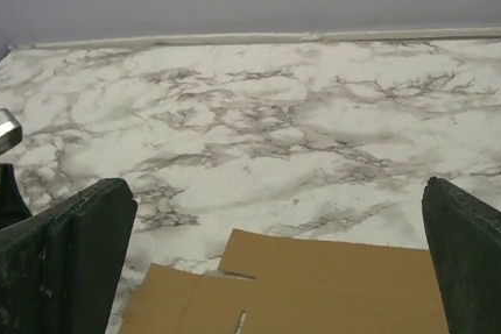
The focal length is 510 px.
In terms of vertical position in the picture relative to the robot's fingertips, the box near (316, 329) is further down.
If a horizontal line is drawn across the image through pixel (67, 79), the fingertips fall below it.
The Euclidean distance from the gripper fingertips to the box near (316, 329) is 30.8 centimeters.
